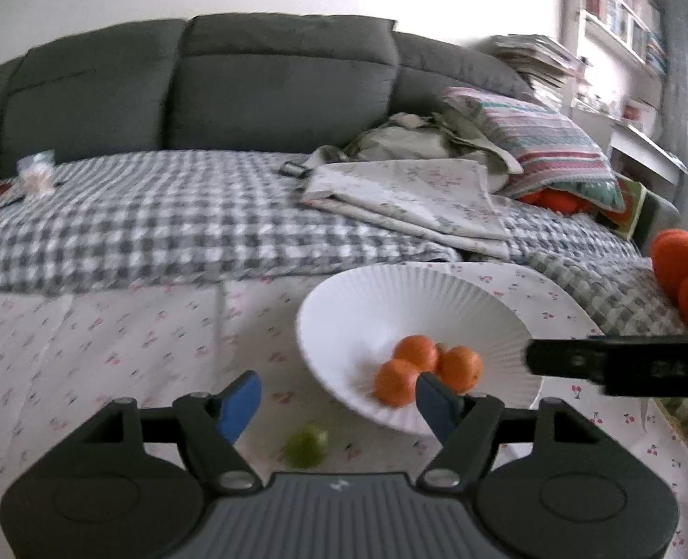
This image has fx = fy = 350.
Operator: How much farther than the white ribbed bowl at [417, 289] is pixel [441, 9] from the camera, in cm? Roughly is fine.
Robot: 59
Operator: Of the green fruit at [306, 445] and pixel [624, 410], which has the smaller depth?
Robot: green fruit at [306, 445]
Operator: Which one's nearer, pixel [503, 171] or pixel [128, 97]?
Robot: pixel [503, 171]
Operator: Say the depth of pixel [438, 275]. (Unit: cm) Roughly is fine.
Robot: 37
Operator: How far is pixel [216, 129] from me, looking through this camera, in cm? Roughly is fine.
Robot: 76
